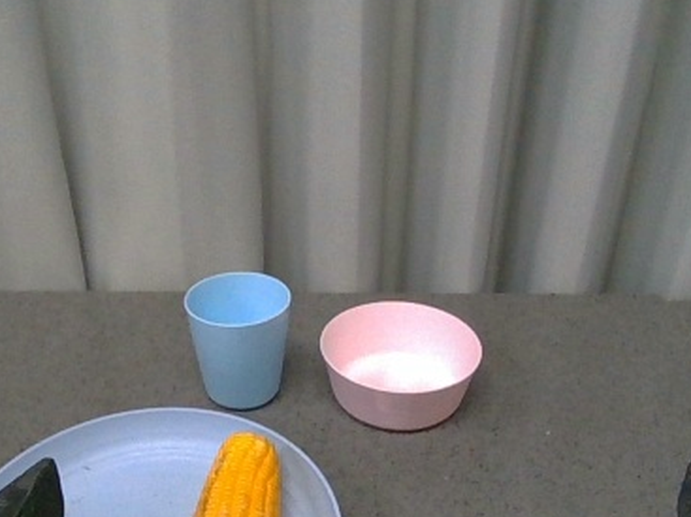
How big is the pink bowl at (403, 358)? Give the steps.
Physical size ~ 11.2 cm
Opposite edges: (328, 365), (477, 365)
Size in pixels = 477 - 328 = 149 px
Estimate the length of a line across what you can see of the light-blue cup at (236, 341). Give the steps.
Physical size ~ 6.6 cm
Opposite edges: (192, 341), (285, 341)
Size in pixels = 285 - 192 = 93 px
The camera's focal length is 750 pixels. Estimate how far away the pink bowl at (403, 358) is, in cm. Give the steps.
Depth = focal length * physical size / size in pixels = 750 * 11.2 / 149 = 56.4 cm
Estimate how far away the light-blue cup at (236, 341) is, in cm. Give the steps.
Depth = focal length * physical size / size in pixels = 750 * 6.6 / 93 = 53.2 cm
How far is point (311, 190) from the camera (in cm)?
68.3
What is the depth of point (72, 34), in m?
0.613
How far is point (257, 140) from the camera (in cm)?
66.2
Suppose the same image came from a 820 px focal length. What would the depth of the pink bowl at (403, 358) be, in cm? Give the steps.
Depth = focal length * physical size / size in pixels = 820 * 11.2 / 149 = 61.6 cm
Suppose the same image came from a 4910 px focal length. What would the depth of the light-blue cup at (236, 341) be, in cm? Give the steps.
Depth = focal length * physical size / size in pixels = 4910 * 6.6 / 93 = 348.5 cm
